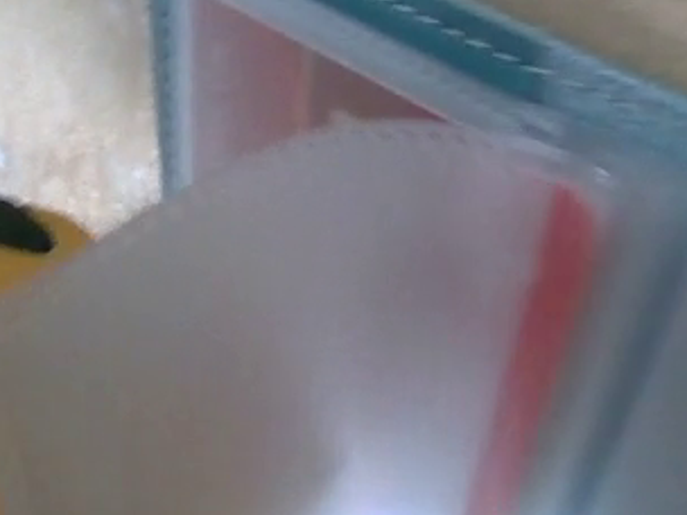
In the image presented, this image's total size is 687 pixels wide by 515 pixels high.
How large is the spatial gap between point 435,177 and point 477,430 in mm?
28

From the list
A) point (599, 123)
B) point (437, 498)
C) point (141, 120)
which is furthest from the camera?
point (141, 120)

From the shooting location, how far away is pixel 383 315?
0.297 feet

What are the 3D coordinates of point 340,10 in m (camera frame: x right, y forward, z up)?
(0.000, 0.092, 0.025)

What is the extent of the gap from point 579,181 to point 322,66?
32 millimetres

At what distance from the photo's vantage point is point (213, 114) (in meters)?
0.113

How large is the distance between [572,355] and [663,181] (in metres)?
0.021

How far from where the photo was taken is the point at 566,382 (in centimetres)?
8.7

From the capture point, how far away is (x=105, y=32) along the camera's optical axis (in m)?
0.139

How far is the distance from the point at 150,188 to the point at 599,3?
0.087 m

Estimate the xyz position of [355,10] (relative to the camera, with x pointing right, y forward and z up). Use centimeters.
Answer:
(0.1, 9.0, 2.5)

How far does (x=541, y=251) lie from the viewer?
83mm

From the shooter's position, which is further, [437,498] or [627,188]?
[437,498]

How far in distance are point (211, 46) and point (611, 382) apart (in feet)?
0.199

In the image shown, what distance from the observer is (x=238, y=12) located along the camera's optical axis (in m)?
0.103

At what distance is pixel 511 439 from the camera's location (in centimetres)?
9.3

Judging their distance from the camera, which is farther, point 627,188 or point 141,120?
point 141,120

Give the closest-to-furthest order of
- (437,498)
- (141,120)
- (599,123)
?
1. (599,123)
2. (437,498)
3. (141,120)

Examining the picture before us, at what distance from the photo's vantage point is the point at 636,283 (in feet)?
0.254

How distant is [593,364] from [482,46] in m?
0.032

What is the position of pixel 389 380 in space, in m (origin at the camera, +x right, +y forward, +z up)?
(0.005, 0.093, -0.013)

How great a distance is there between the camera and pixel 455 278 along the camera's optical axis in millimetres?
88

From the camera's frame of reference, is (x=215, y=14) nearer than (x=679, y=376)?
No
